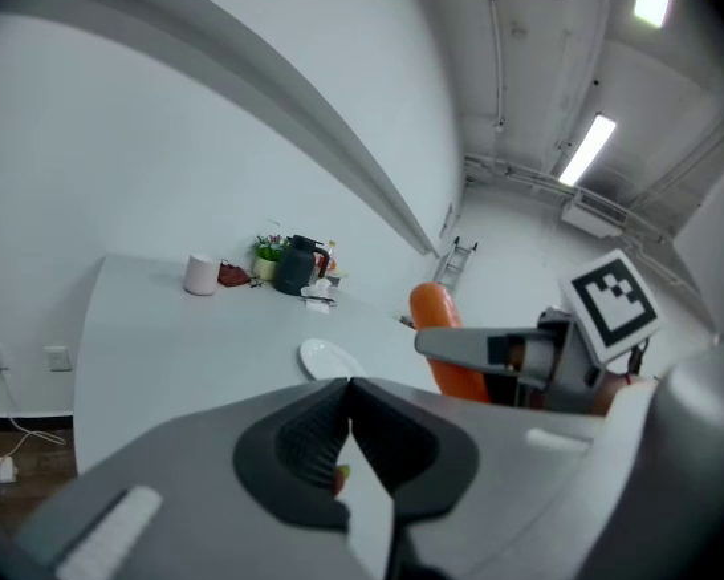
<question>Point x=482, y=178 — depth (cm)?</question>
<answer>Point x=482, y=178 sits about 285.4 centimeters away.</answer>
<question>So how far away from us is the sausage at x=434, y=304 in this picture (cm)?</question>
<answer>19.0 centimeters.</answer>
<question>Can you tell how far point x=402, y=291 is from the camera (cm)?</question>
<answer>About 265.7 centimeters from the camera.</answer>
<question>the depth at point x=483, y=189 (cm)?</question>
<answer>About 306.8 centimeters from the camera.</answer>
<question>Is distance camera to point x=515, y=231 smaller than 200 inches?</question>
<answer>yes</answer>
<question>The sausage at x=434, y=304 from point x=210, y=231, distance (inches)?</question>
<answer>Estimated: 28.4 inches.</answer>
